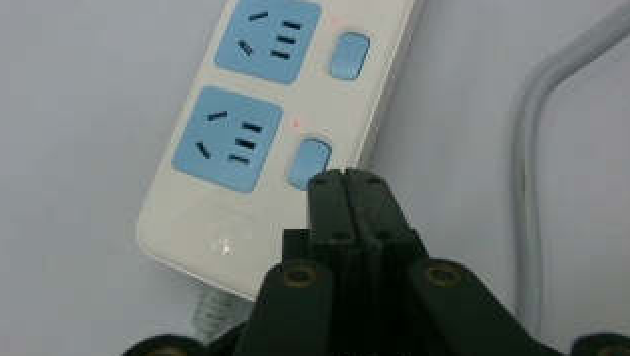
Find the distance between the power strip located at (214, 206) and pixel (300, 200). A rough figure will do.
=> Approximately 3 centimeters
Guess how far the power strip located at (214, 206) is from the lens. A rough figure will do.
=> Approximately 15 centimeters
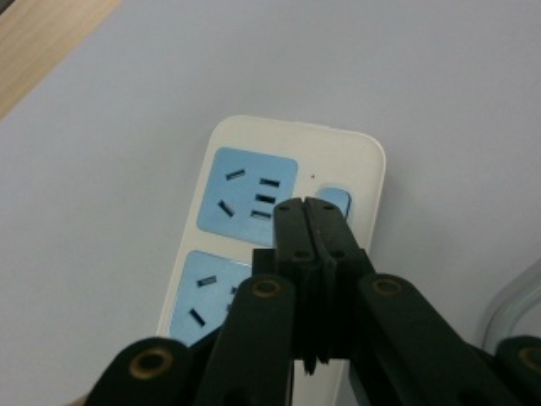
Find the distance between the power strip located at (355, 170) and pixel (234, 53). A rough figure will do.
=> Approximately 10 centimeters
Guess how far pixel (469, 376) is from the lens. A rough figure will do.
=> Approximately 5 centimeters
